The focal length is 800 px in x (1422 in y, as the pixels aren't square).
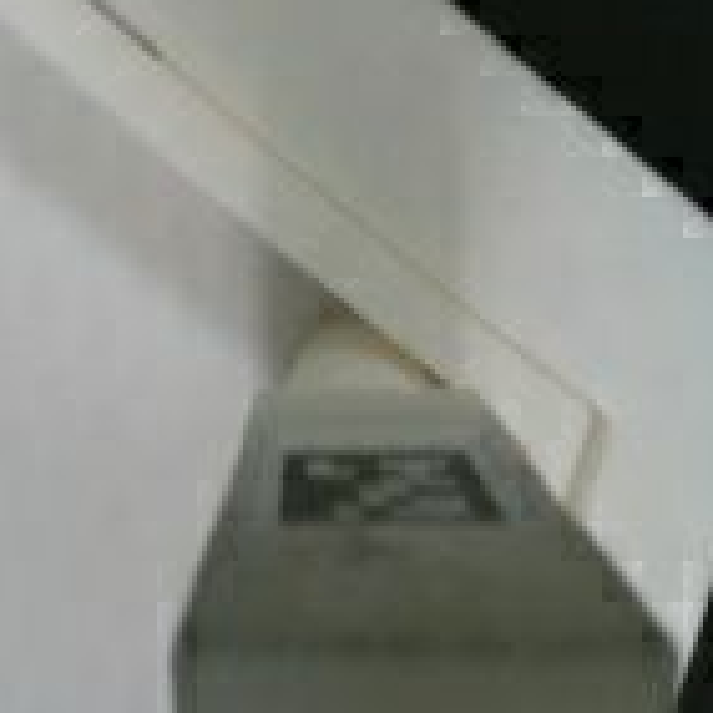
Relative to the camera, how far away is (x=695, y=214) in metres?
0.117

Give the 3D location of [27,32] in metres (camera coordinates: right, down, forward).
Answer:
(-0.046, -0.026, 0.113)

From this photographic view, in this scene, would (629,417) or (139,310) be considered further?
(139,310)

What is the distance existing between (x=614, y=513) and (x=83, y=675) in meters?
0.096

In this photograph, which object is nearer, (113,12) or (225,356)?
(113,12)

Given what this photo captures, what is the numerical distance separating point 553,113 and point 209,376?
2.53 inches

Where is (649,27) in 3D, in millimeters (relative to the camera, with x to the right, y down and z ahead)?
(49, -31, 139)

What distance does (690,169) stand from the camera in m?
0.141

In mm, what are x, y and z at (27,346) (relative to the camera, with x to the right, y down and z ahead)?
(-59, -1, 141)

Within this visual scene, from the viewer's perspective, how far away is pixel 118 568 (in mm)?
145

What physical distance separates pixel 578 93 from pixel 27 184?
9.6 centimetres

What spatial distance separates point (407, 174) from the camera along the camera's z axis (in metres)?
0.115

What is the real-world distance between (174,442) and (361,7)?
0.192ft

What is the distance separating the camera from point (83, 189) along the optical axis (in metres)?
0.139

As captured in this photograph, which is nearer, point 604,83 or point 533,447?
point 533,447

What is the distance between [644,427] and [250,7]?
0.066 meters

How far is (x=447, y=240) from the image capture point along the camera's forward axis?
11.6 centimetres

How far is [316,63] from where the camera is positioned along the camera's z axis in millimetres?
113

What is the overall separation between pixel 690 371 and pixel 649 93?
3.4cm

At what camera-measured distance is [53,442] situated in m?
0.143

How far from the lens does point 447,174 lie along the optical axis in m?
0.115
